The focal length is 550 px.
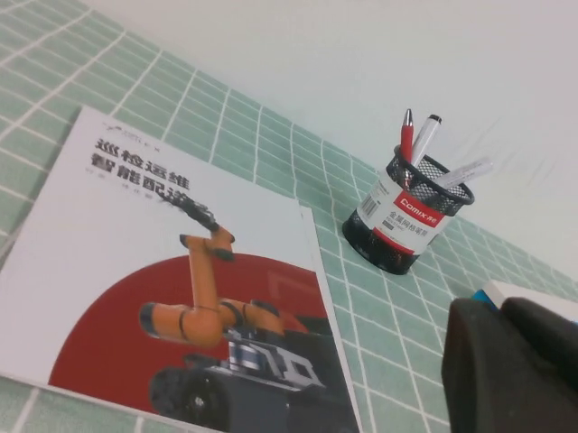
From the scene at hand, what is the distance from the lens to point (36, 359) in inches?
10.01

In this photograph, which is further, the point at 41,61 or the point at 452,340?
the point at 41,61

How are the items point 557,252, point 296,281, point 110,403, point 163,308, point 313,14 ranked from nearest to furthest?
point 110,403 → point 163,308 → point 296,281 → point 313,14 → point 557,252

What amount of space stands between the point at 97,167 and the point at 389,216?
0.262m

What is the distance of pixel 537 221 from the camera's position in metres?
0.825

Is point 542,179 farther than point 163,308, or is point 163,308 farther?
point 542,179

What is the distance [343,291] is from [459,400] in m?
0.353

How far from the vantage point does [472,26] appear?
0.694 meters

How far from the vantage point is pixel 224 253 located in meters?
0.405

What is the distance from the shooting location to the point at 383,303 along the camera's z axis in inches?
18.80

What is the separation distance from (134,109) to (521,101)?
0.512 m

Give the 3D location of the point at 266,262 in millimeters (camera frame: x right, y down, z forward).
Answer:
(-13, 31, 425)

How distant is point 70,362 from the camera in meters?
0.263

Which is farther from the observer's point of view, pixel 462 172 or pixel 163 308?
pixel 462 172

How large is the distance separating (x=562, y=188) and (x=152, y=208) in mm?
639

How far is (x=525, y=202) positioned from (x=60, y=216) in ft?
2.233

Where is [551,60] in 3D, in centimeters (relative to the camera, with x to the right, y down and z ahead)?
(34.6, -21.0, 71.3)

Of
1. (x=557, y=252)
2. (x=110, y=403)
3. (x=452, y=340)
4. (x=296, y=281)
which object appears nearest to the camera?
(x=452, y=340)

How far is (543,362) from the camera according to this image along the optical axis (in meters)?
0.073

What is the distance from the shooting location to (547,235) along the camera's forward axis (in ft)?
2.743

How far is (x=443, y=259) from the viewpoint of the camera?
25.46 inches

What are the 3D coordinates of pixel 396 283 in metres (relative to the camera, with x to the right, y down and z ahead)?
(0.107, 0.058, 0.522)

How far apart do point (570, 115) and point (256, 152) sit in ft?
1.472
